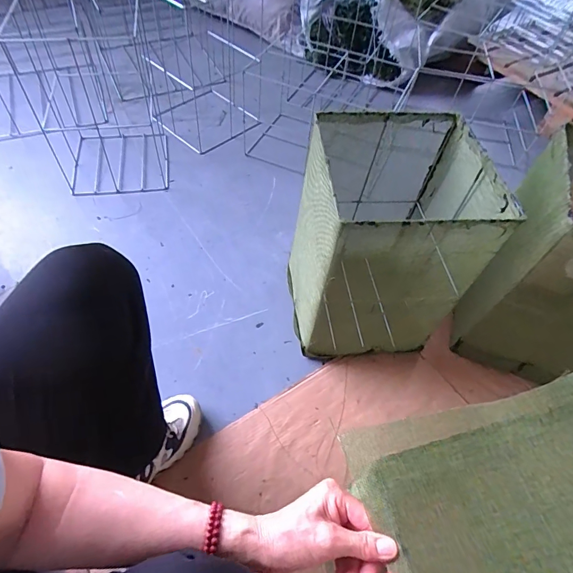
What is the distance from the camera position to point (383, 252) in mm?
596

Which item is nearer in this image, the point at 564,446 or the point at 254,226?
the point at 564,446

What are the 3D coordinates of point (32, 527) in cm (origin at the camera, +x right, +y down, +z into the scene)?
(-20.6, 19.5, 31.3)

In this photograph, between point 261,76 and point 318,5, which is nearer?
point 261,76

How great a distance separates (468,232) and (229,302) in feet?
1.811

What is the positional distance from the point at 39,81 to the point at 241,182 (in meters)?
0.898

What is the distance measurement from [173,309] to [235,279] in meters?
0.172

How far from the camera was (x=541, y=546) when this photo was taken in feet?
1.112

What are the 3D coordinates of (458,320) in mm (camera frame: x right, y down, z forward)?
(367, 71, 854)

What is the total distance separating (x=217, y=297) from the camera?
94.1 centimetres

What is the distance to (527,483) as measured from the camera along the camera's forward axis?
36.6 centimetres

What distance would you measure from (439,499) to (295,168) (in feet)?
3.365

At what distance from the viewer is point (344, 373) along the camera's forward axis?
85.3 centimetres

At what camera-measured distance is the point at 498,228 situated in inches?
22.28

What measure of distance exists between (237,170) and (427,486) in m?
1.063

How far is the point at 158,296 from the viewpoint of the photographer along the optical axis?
903mm

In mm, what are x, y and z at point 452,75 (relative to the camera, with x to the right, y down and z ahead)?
(588, -750, 1392)

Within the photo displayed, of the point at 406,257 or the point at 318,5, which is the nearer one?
the point at 406,257

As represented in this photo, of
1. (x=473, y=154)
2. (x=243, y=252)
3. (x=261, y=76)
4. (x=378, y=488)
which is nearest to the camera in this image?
(x=378, y=488)

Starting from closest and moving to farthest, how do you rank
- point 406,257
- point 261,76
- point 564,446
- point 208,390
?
point 564,446 < point 406,257 < point 208,390 < point 261,76

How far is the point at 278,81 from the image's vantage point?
1.250 metres

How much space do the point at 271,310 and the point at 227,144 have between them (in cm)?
65.3

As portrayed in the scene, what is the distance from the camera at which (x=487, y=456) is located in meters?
0.375
